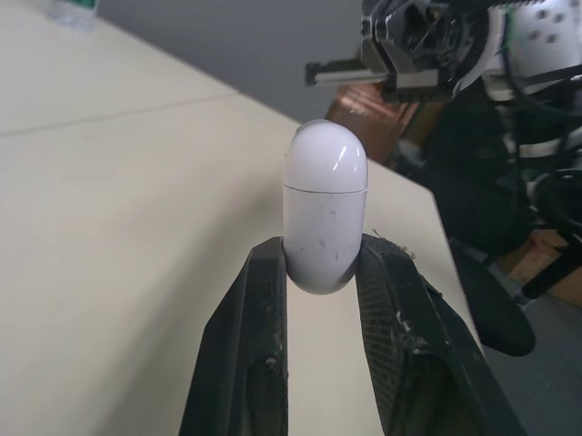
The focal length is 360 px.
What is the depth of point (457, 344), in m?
0.062
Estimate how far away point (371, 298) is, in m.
0.077
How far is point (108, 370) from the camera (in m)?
0.154
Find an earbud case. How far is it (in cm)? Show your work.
Pixel: (324, 203)
Edges: (325, 120), (325, 293)
Size in pixels = 293 − 120 = 173 px
Actual size ≈ 4.2 cm
Distance from the camera = focal length × actual size ÷ size in pixels = 360 × 4.2 ÷ 173 = 8.7 cm
